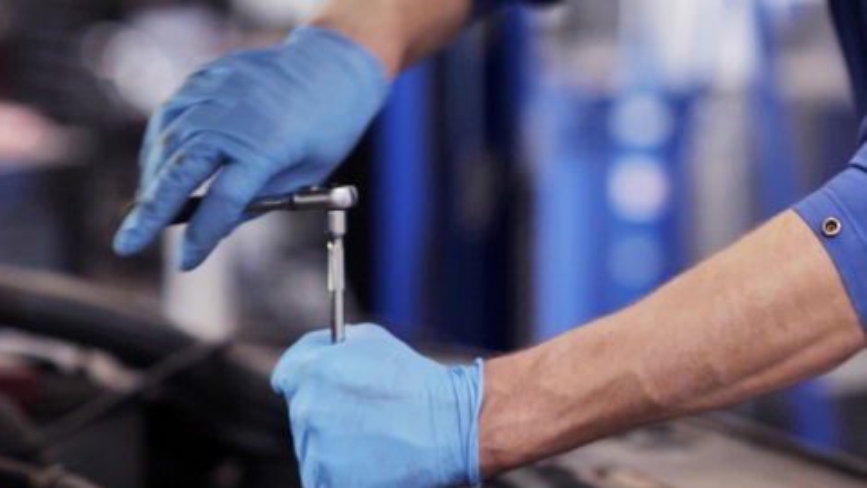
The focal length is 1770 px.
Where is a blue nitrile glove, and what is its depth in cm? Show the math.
Position in the image: (252, 135)
Edges: (116, 236), (371, 53)
Apparent size = sqrt((371 - 116)^2 + (236 - 53)^2) = 314 px
Physical size ≈ 19.7 cm
Depth = focal length * physical size / apparent size = 1770 * 19.7 / 314 = 111.0 cm
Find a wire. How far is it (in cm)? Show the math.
Position in the image: (130, 395)
Edges: (42, 440), (223, 344)
Apparent size = sqrt((223 - 42)^2 + (440 - 344)^2) = 205 px
Physical size ≈ 15.1 cm
Depth = focal length * physical size / apparent size = 1770 * 15.1 / 205 = 130.4 cm
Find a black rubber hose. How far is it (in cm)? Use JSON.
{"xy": [33, 483], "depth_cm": 114.9}
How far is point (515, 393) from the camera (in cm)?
95.1
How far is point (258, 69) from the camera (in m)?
1.14
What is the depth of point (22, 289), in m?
1.39
